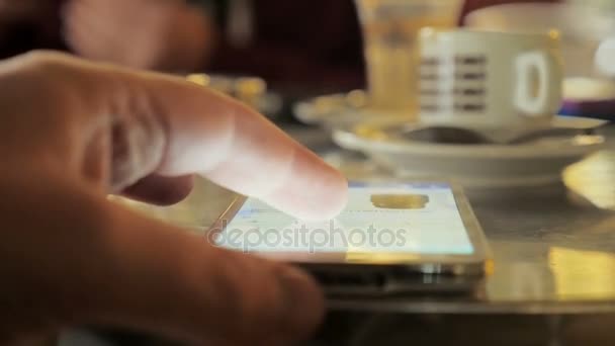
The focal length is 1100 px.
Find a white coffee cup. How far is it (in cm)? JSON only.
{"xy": [490, 79], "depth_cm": 52.3}
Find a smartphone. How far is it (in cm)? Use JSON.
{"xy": [370, 239], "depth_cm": 34.6}
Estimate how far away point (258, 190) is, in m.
0.360
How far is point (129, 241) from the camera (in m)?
0.272
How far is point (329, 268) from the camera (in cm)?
30.7
